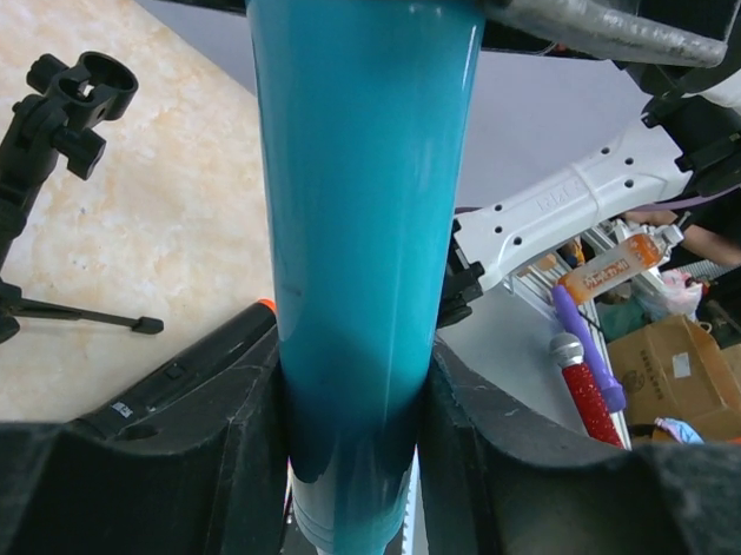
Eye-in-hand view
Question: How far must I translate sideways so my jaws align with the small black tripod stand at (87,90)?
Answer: 12.4 cm to the left

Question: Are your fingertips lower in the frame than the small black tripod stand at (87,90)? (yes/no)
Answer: Yes

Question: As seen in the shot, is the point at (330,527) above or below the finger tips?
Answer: Below

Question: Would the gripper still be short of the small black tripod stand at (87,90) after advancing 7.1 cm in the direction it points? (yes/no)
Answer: Yes

